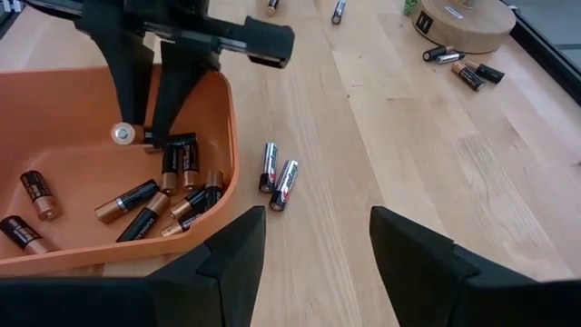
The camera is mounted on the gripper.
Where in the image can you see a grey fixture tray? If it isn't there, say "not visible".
not visible
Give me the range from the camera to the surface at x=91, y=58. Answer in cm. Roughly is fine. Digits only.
36
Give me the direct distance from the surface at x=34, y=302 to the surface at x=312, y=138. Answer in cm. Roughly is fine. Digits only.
28
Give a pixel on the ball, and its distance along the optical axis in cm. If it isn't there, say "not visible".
not visible
